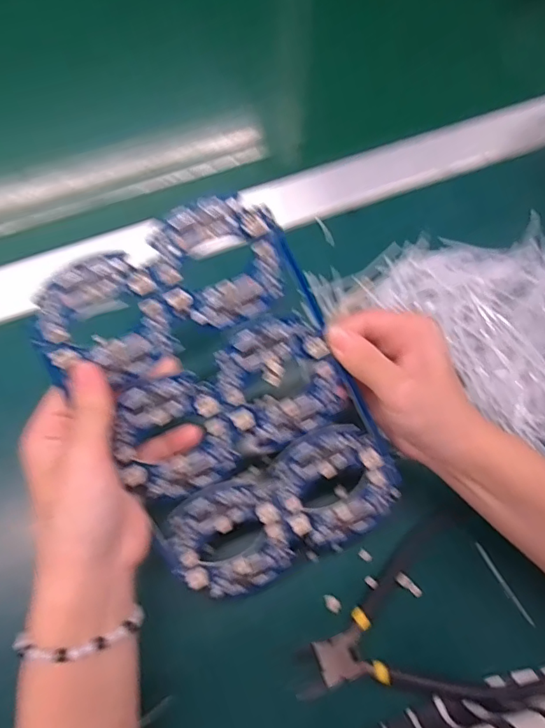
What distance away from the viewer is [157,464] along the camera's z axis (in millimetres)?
263

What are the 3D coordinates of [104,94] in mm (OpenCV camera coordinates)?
(-342, -547, 1002)

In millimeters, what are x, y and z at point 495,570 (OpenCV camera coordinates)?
(145, 134, 321)

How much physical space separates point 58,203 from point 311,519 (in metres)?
0.316

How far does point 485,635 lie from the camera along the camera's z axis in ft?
1.033

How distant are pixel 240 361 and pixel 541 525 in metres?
0.187

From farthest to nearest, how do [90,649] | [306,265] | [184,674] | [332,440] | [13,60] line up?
[13,60]
[306,265]
[184,674]
[332,440]
[90,649]

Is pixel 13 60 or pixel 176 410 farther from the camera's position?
pixel 13 60

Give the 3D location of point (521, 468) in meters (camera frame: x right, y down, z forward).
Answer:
(0.134, 0.056, 0.265)

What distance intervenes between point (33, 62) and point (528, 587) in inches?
44.24

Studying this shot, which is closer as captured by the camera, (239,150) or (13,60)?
(239,150)

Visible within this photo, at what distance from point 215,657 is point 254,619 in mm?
32

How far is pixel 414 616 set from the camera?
0.313 meters

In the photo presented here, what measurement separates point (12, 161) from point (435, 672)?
114.1cm

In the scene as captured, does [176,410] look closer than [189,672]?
Yes

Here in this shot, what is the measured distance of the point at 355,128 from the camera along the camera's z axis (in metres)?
0.883

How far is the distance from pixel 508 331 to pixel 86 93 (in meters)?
0.984

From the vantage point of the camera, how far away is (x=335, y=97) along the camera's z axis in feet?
2.836

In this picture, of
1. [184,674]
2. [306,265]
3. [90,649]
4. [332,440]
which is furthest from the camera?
[306,265]

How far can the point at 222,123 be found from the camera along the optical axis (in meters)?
1.057

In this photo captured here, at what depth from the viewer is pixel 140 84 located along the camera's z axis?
39.27 inches

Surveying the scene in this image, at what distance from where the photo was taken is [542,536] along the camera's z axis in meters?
0.273

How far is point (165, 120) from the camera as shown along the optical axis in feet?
3.452
